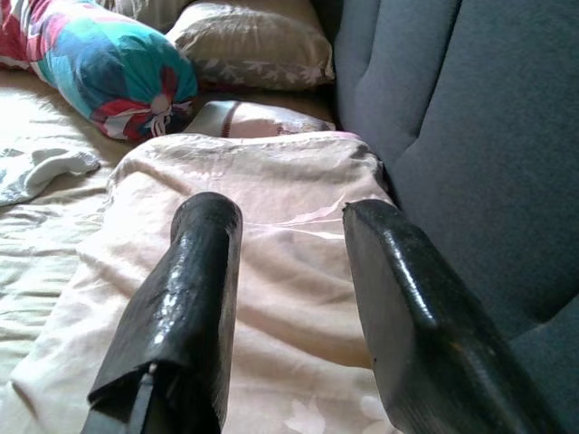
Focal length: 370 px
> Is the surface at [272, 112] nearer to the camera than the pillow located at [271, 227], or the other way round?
The pillow located at [271, 227].
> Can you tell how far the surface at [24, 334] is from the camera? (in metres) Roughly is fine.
0.41 m.
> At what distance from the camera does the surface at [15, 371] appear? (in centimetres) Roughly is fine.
28 cm.
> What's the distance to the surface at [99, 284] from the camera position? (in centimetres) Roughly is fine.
33 cm.
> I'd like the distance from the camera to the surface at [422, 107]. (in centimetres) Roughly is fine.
41 cm.
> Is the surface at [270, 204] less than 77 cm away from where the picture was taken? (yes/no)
Yes.
